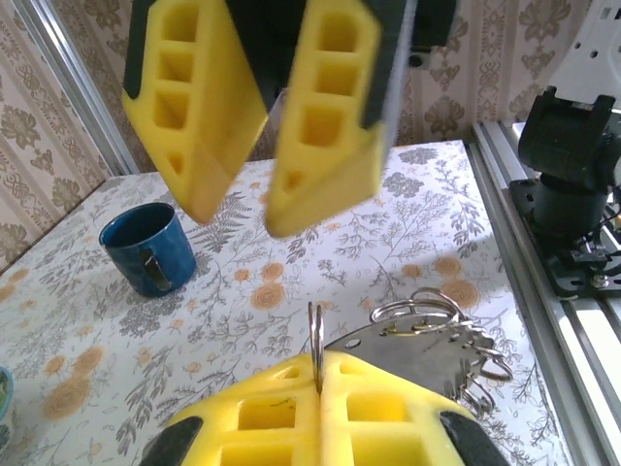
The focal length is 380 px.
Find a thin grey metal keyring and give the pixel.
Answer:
(315, 342)

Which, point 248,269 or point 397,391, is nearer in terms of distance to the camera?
point 397,391

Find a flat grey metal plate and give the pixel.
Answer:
(408, 355)

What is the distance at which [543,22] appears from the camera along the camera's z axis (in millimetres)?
554

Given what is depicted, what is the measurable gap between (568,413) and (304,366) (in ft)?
0.94

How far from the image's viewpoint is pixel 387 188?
555 millimetres

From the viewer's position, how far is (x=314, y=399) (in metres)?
0.07

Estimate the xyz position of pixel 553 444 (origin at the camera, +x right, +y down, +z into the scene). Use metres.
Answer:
(0.166, 0.146, 0.259)

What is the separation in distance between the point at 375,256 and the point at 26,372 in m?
0.41

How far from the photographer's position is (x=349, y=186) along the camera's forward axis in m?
0.10

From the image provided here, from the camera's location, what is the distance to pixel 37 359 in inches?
16.40

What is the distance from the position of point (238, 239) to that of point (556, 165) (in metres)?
0.38

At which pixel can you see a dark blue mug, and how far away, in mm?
(146, 248), 407 mm

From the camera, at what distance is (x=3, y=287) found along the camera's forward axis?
543mm

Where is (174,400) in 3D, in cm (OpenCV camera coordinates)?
(-12.8, 15.3, 34.3)

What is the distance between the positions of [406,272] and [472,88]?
0.39 meters

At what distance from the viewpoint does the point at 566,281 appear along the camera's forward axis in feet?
1.16

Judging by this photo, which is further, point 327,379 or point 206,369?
point 206,369

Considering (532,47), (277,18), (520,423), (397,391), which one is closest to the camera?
(397,391)

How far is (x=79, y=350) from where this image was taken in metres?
0.41
